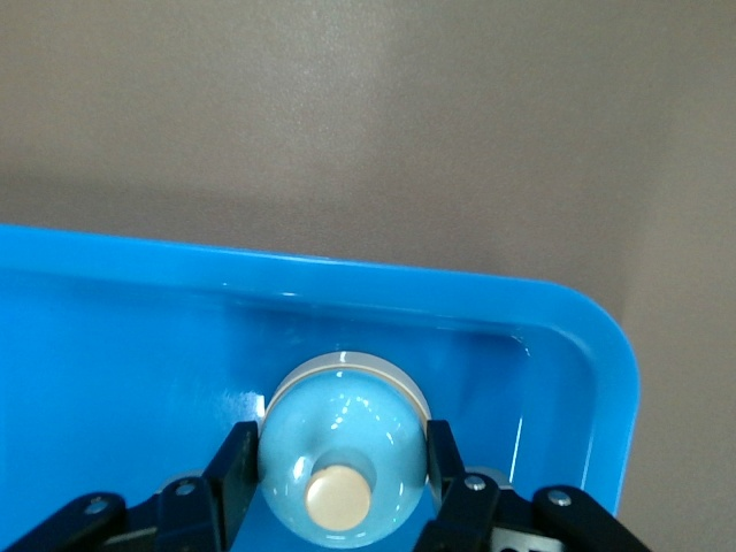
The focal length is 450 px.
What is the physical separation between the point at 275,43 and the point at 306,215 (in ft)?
0.203

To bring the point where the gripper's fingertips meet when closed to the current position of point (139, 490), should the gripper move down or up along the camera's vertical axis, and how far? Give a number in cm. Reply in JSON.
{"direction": "down", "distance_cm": 2.7}

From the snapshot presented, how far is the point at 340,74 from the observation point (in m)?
0.158

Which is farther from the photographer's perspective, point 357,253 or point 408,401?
point 357,253

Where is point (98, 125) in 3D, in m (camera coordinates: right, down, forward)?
(-0.100, -0.056, 0.162)

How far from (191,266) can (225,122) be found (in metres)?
0.059

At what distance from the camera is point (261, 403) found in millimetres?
173

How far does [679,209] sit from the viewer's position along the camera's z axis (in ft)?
0.539

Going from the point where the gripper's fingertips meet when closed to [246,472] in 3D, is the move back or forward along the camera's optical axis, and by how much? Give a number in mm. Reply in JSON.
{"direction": "back", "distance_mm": 25}

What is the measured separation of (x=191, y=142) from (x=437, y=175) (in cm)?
9.1

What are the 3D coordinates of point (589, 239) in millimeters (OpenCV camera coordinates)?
(82, -14, 166)

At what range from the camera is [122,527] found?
0.104 m

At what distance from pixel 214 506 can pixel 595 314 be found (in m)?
0.119

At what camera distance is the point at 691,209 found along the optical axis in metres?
0.164

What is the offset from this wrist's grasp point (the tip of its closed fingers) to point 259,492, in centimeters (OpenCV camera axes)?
(-3.3, 2.6, 1.2)

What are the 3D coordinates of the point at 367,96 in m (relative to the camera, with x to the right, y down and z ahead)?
(-0.001, -0.065, 0.159)

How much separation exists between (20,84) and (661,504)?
29.8cm

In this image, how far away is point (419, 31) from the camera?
0.156 m

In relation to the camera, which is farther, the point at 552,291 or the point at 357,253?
the point at 357,253

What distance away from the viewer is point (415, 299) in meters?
0.136

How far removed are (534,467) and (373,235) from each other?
105 millimetres

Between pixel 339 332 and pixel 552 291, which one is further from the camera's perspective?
pixel 339 332

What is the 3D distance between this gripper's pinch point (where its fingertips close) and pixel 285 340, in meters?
0.042

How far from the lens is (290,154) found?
163mm

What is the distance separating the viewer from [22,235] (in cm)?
13.5
